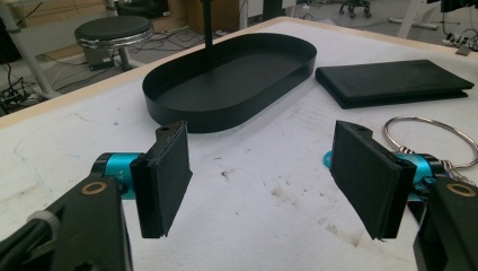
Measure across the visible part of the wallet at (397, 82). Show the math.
True size ≈ 19.0 cm
Edges: (326, 88), (460, 77)
Apparent size = √((460 - 326)² + (88 - 77)²) = 134 px
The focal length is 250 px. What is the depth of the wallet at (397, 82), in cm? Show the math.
Depth = focal length × true size / apparent size = 250 × 19.0 / 134 = 35.4 cm
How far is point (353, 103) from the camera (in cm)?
31.8
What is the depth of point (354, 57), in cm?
44.6
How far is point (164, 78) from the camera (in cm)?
35.5
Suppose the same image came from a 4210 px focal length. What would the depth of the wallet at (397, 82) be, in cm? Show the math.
Depth = focal length × true size / apparent size = 4210 × 19.0 / 134 = 596.9 cm
